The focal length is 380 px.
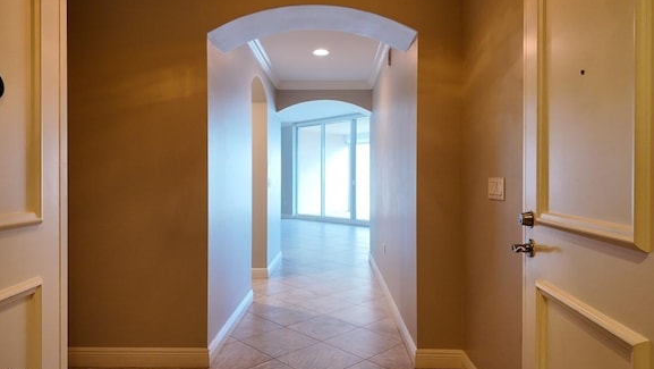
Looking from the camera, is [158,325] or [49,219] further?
[158,325]

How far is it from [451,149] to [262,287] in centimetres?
271

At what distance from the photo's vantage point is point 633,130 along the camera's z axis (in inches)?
29.1

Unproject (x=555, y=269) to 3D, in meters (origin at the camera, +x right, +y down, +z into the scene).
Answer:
(0.62, 0.23, 1.04)

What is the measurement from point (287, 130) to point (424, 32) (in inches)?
328

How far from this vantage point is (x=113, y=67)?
2.35 metres

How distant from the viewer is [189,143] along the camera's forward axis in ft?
7.70

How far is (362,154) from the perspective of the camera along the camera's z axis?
30.1ft

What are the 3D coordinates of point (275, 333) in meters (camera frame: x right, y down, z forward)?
(-0.39, 1.14, 2.94)

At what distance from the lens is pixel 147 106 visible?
2.35m

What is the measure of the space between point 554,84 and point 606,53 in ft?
0.70

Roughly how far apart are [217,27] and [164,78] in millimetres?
450

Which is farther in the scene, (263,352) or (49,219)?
(263,352)

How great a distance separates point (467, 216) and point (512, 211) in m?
0.55

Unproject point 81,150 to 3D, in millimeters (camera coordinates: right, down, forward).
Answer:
(-1529, -211, 2361)

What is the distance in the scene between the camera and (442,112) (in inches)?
90.0

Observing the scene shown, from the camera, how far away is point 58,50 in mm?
1055

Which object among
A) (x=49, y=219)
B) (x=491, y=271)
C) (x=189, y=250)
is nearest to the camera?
(x=49, y=219)

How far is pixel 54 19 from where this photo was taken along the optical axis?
3.39 feet

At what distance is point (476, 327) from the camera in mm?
2103

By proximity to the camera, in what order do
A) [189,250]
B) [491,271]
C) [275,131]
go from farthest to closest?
[275,131], [189,250], [491,271]

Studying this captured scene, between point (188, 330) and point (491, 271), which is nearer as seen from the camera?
point (491, 271)

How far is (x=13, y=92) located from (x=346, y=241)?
6.44 metres
